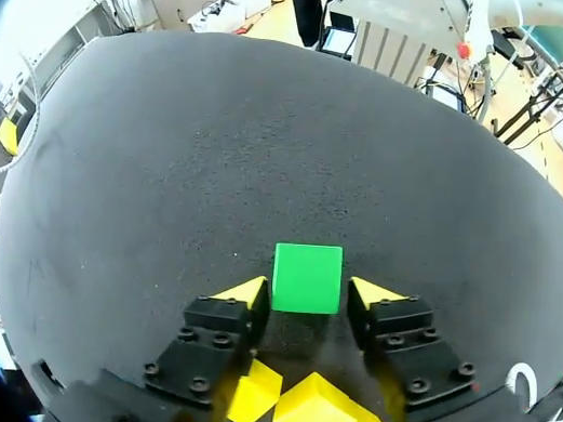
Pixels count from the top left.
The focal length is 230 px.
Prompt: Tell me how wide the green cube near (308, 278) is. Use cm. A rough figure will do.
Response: 3 centimetres.

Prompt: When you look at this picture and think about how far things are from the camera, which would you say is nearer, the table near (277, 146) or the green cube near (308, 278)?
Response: The green cube.

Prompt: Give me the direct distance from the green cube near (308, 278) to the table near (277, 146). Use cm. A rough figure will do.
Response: 9 centimetres.

